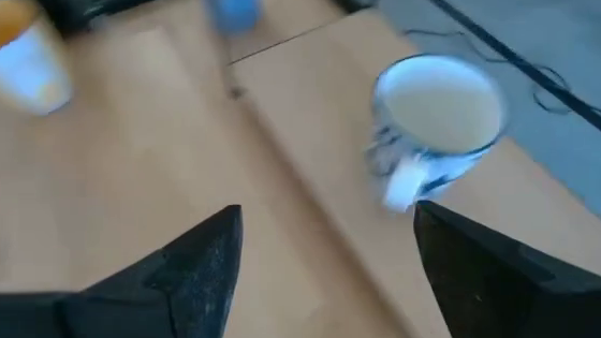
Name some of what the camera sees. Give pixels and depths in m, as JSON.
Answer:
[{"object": "white mug", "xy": [438, 118], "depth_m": 0.229}]

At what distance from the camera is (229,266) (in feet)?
0.309

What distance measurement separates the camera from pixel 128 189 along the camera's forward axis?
1.165 feet

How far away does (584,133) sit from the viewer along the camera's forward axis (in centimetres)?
140.1

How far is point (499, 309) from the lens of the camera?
7.2cm

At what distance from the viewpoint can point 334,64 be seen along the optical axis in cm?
38.5

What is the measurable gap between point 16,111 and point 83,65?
3.64 inches

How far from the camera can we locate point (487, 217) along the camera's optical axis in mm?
302

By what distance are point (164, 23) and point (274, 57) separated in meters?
0.200

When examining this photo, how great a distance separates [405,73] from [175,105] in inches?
10.75

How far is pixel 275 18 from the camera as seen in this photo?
0.488 meters

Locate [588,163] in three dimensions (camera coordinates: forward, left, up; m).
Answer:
(1.334, -1.085, 0.020)

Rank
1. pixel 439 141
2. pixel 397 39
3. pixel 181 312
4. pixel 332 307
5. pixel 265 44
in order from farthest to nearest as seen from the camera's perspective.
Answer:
pixel 265 44
pixel 397 39
pixel 332 307
pixel 439 141
pixel 181 312

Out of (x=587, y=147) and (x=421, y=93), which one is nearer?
(x=421, y=93)

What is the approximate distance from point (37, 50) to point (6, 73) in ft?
0.112

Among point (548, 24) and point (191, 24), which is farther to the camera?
point (548, 24)

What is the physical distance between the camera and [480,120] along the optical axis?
0.751 ft

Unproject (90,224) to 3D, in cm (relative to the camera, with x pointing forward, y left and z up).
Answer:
(33.5, 20.5, -5.4)
